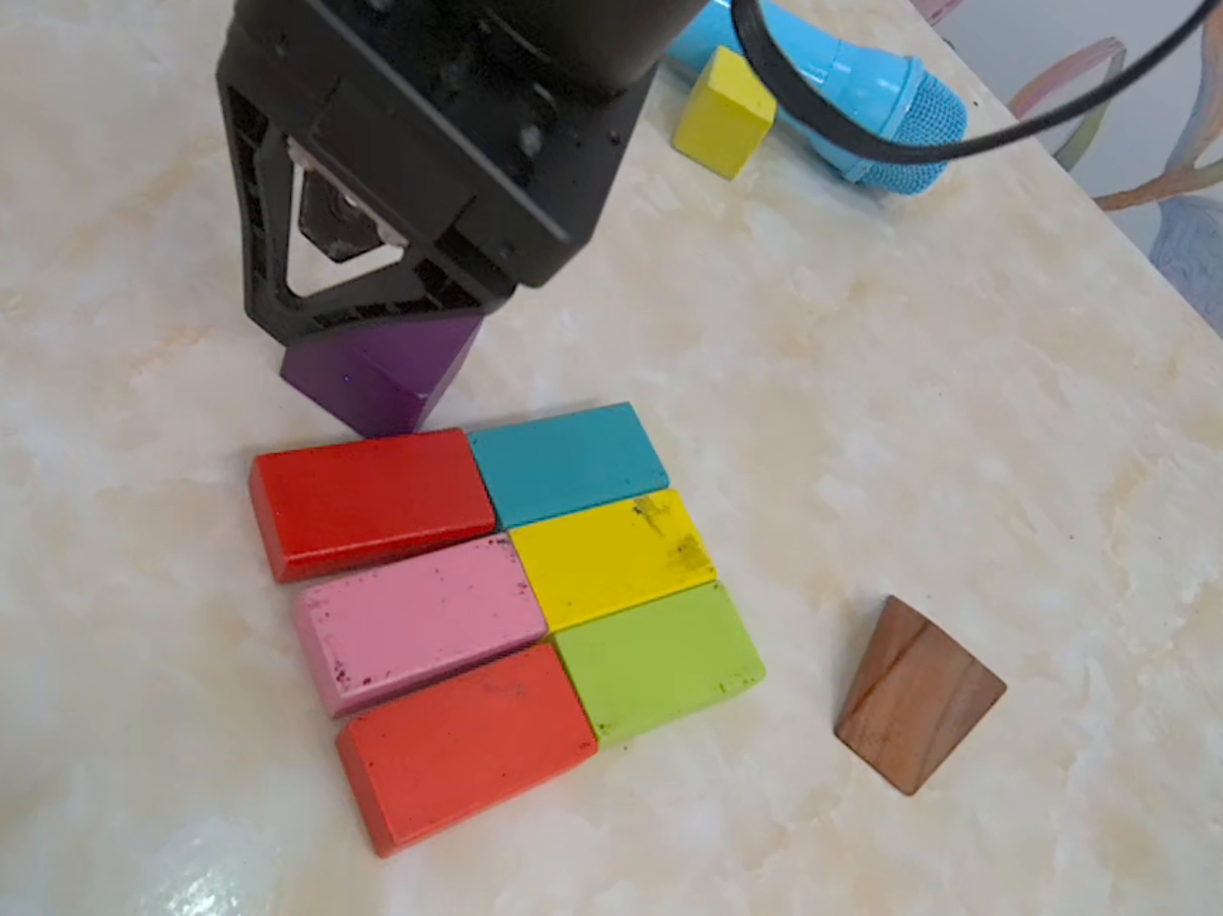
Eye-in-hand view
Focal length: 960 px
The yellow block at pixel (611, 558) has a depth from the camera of 270 millimetres.
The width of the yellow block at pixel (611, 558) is 28 millimetres.
